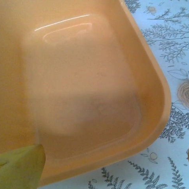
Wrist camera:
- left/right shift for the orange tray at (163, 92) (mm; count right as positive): 39
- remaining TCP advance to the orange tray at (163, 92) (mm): 44
